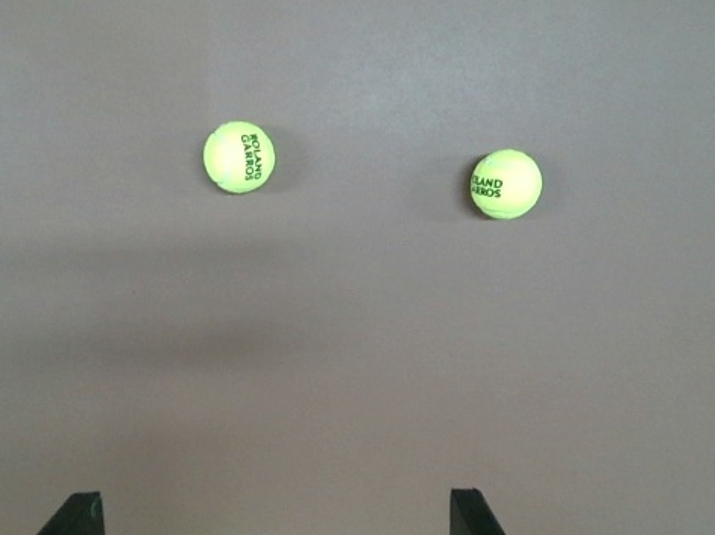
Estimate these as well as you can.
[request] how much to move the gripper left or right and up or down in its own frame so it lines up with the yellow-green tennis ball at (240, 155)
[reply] left: 5.7 cm, then up: 13.8 cm
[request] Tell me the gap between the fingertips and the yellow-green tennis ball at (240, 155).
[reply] 43.9 cm
